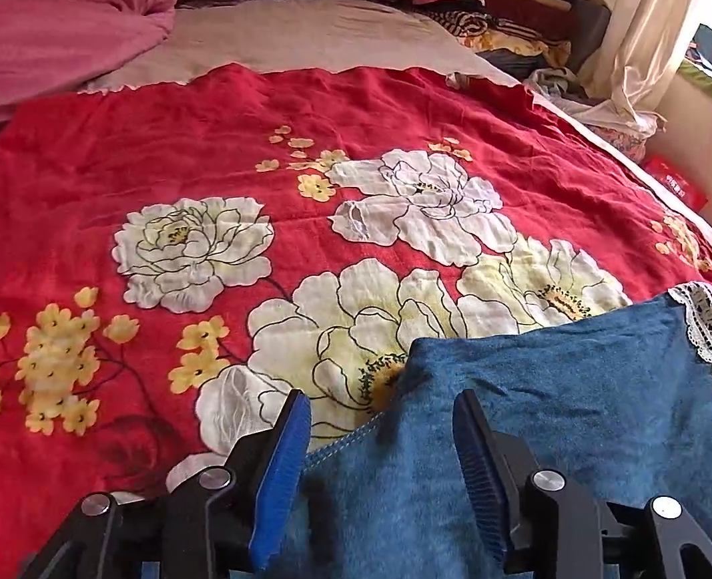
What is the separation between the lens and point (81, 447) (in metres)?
0.162

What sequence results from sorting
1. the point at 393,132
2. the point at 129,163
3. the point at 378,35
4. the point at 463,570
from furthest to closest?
the point at 378,35 → the point at 393,132 → the point at 129,163 → the point at 463,570

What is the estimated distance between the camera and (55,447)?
15.9 centimetres

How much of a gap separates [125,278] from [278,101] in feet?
1.030

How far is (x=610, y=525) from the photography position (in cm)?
6.0

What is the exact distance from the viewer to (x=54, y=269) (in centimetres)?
22.2

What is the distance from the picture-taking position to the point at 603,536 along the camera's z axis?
2.27 inches

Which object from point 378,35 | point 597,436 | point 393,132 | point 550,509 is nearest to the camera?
point 550,509

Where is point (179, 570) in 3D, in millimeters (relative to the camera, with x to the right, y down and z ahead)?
(-29, 45, 50)

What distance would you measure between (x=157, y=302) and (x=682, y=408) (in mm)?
339

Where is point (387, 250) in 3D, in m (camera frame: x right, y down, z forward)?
(0.021, -0.026, 0.278)

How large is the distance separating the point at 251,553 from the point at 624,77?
1.736m

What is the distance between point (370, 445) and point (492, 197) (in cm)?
27.4

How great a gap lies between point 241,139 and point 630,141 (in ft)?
4.746

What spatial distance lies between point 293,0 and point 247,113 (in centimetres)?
129.2

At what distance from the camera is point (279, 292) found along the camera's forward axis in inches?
9.43

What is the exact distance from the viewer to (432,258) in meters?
0.279

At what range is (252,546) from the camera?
0.063m

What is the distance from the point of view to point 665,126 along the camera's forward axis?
1303 millimetres

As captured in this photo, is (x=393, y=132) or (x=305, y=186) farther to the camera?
(x=393, y=132)

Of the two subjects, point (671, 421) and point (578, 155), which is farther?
point (578, 155)

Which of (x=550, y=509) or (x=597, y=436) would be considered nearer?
(x=550, y=509)

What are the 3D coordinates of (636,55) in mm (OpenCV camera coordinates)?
(1078, -936, 1140)
